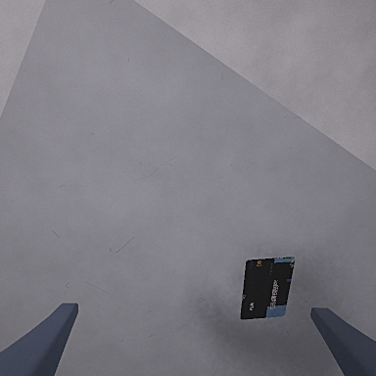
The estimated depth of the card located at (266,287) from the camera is 12.9 in.
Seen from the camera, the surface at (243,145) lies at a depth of 10.1 in.
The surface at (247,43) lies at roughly 8.9 in from the camera.
